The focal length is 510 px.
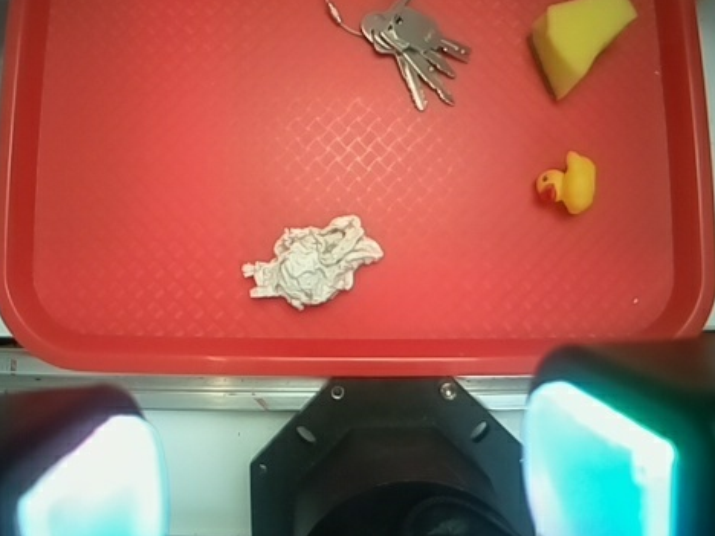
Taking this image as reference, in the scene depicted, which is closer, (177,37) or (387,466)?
(387,466)

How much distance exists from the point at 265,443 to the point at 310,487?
5.5cm

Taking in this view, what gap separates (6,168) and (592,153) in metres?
0.342

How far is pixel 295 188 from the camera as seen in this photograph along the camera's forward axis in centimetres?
28.9

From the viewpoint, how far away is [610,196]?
29.7 cm

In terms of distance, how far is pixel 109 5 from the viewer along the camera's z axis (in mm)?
286

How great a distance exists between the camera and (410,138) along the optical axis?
0.957 ft

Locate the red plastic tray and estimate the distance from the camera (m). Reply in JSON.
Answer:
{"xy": [37, 98], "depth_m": 0.282}

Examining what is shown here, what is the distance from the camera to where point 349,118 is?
290 millimetres

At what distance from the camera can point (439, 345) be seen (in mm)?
285

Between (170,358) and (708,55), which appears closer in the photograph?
(170,358)

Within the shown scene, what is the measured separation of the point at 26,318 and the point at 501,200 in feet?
0.914

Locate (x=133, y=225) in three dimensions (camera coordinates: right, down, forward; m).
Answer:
(-0.129, -0.024, 0.285)

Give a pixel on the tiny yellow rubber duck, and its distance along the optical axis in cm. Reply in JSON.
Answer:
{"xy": [569, 184], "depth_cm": 27.1}

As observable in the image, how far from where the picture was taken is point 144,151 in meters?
0.286

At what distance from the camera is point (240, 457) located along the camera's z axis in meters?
0.289

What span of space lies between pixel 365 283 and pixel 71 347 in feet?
0.551

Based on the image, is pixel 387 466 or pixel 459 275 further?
pixel 459 275

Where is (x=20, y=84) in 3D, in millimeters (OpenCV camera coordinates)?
(-196, -106, 274)
